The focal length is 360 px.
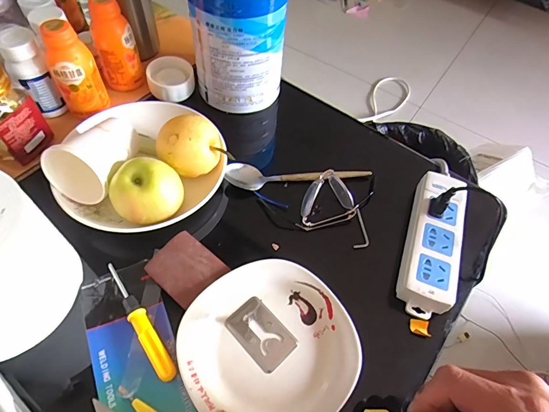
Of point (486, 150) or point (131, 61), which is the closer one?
point (131, 61)

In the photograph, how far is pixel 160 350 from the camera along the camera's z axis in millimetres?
339

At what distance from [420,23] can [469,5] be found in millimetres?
187

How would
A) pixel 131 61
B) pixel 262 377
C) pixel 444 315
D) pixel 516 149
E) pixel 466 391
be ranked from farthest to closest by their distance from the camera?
pixel 516 149
pixel 131 61
pixel 444 315
pixel 262 377
pixel 466 391

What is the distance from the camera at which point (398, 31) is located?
1367mm

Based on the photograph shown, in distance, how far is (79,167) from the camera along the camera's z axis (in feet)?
1.233

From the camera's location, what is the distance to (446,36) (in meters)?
1.394

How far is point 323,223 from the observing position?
0.444 meters

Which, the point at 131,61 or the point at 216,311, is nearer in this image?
the point at 216,311

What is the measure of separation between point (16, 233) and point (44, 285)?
0.077m

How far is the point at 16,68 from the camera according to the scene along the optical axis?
1.421ft

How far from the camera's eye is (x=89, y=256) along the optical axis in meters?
0.442

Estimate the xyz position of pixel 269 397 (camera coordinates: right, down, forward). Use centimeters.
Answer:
(-0.5, 17.5, 33.0)

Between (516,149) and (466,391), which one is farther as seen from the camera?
(516,149)

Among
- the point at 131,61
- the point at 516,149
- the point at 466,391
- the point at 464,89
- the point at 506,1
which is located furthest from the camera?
the point at 464,89

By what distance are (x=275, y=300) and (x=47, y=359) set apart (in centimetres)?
29.4

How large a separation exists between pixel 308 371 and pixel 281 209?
0.620 ft

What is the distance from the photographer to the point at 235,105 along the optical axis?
0.521m

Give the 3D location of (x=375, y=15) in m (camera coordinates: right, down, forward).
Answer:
(0.387, -0.731, 1.387)

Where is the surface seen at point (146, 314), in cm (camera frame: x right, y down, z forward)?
(-12.8, 10.8, 36.1)

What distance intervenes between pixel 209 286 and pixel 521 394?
0.270m

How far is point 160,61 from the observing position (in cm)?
52.1

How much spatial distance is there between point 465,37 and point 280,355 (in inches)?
59.85
